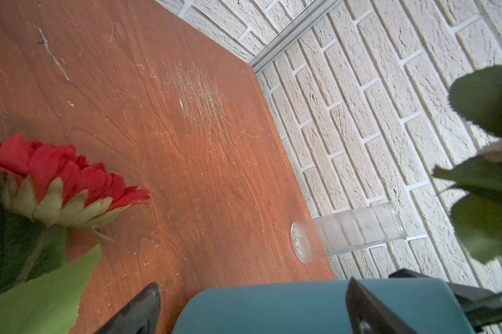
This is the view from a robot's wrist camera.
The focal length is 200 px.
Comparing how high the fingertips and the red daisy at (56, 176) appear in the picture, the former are lower.
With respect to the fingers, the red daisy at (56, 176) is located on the left.
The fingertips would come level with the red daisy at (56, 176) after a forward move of 0.044 m.
